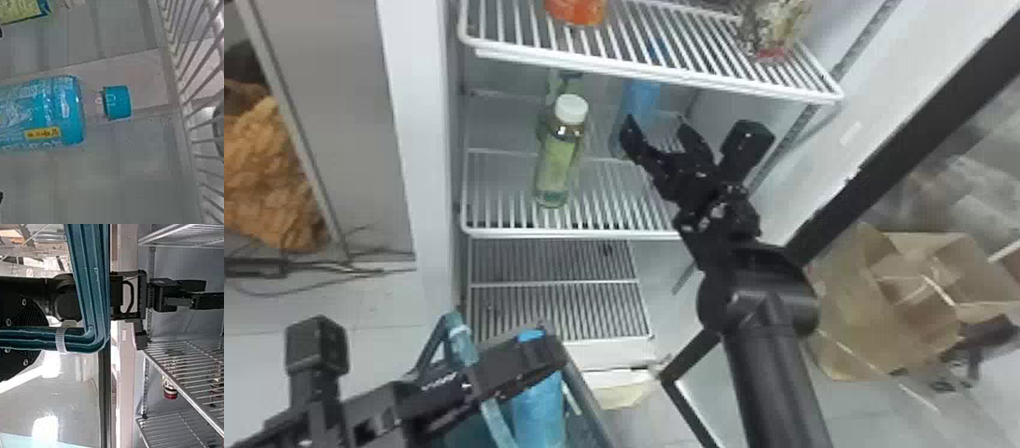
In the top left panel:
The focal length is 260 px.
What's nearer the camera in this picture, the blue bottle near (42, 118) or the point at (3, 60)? the blue bottle near (42, 118)
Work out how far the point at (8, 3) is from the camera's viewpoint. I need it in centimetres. 25.0 cm
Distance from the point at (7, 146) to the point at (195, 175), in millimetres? 242 mm
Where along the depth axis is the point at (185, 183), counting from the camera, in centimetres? 36.6 cm
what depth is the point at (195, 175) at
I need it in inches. 13.5 in
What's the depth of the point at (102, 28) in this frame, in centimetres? 40.7 cm
